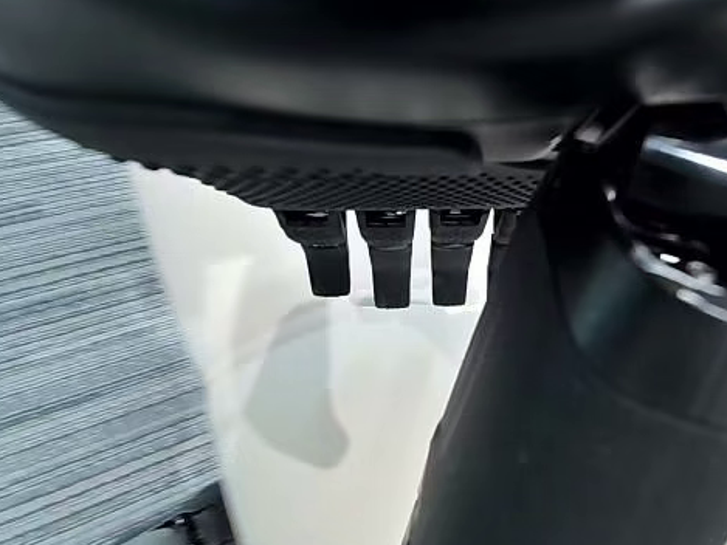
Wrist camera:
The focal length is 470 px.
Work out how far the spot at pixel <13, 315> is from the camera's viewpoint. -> 29.2in
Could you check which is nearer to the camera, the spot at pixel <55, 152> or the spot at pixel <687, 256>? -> The spot at pixel <687, 256>
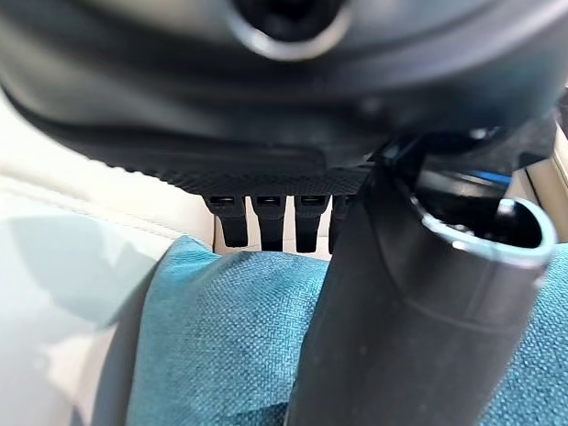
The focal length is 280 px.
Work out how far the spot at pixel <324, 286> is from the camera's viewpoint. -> 3.2in
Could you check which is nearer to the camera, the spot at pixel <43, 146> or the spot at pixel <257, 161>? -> The spot at pixel <257, 161>
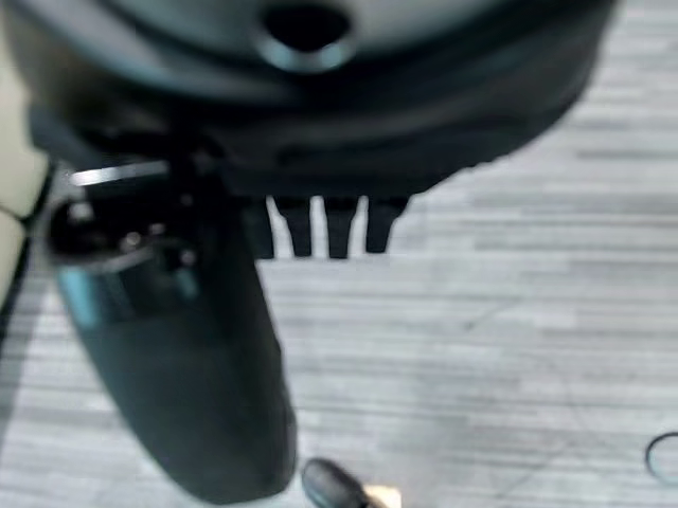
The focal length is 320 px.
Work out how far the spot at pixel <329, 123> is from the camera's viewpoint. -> 2.1in
